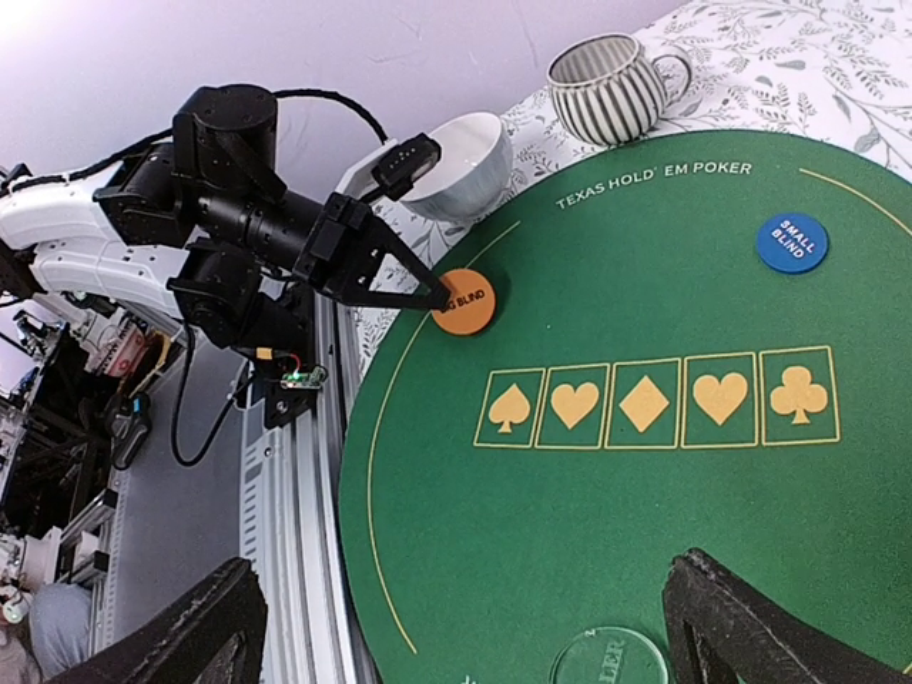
**Question:** Which appears later when sweeping across the photo from right to left, the blue disc at pixel (793, 241) or the cup at pixel (609, 96)?
(A) the cup
(B) the blue disc
**Answer:** (A)

**Question:** Sweeping across the picture rightward, which of the blue disc at pixel (793, 241) or the cup at pixel (609, 96) gets touched first?
(A) the cup
(B) the blue disc
**Answer:** (A)

